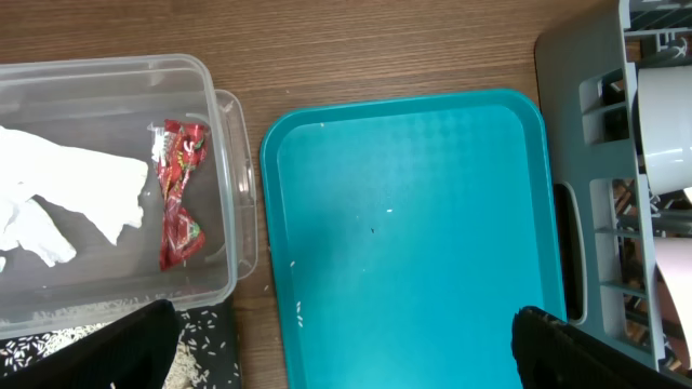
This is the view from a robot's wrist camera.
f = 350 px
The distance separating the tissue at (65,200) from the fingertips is 32.7 centimeters.
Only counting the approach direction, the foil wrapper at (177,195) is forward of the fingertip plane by 20.1 centimeters.
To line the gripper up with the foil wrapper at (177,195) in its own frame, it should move 14.6 centimeters to the left and 6.1 centimeters down.
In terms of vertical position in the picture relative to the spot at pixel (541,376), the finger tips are further up.
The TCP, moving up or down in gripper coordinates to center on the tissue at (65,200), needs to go 6.7 centimeters down.
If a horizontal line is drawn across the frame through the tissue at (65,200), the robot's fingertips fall below it.
